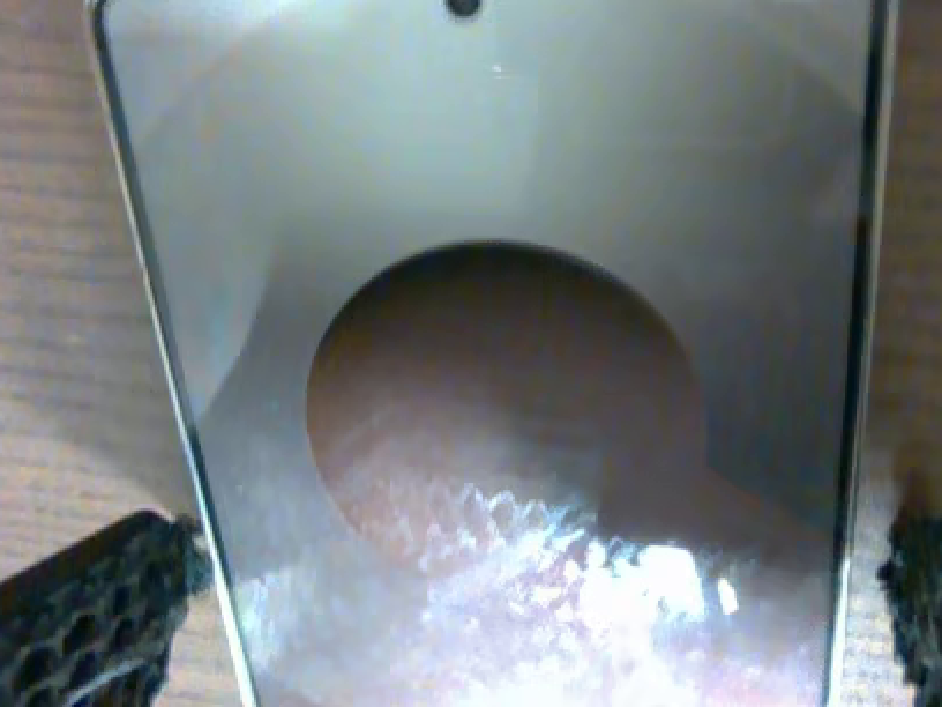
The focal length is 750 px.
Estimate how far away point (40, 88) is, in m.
0.083
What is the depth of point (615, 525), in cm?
9.4
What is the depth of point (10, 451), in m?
0.100
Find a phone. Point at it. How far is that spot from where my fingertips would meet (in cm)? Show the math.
Where the fingertips would meet: pixel (537, 558), depth: about 9.5 cm
Phone: pixel (474, 109), depth: about 8.0 cm
Forward = object depth - fingertip depth = 8.0 - 9.5 = -1.5 cm
Right of the fingertips: about -0.7 cm
Down from the fingertips: about -5.3 cm
Total distance = sqrt(forward^2 + right^2 + down^2) = sqrt((-1.5)^2 + (-0.7)^2 + (-5.3)^2) = 5.6 cm
